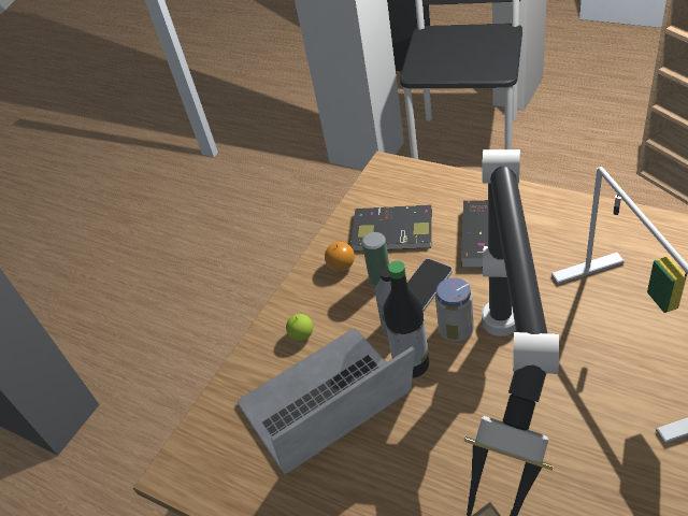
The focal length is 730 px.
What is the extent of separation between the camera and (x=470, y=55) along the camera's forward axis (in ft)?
9.206

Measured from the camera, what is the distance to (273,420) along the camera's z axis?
58.04 inches

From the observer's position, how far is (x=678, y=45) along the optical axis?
8.218 ft

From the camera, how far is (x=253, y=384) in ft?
5.120

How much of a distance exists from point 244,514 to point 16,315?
1099 mm

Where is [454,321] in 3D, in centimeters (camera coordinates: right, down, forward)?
(22.7, 13.2, 150.1)

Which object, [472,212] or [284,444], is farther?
[472,212]

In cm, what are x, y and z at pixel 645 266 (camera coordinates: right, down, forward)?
(67.0, 1.8, 161.7)

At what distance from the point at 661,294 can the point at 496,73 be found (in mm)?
1601

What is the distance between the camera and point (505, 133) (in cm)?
282.8

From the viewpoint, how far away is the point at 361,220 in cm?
183.1

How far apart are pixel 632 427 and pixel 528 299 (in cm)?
42.0

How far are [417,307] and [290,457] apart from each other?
365 mm

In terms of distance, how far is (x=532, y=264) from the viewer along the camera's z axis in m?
1.182

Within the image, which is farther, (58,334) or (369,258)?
(58,334)

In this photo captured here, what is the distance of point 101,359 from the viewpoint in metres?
2.641

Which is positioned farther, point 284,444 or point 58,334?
point 58,334
